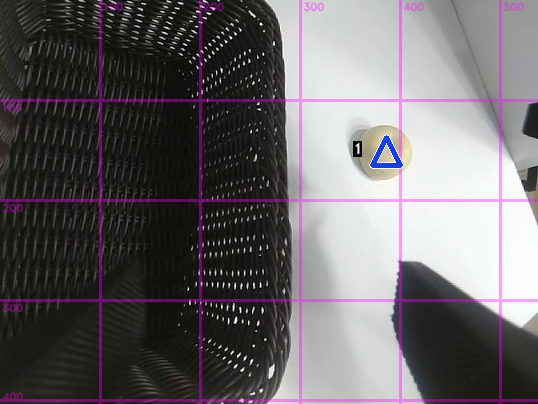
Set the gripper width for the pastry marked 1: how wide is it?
approx. 7.8 centimeters

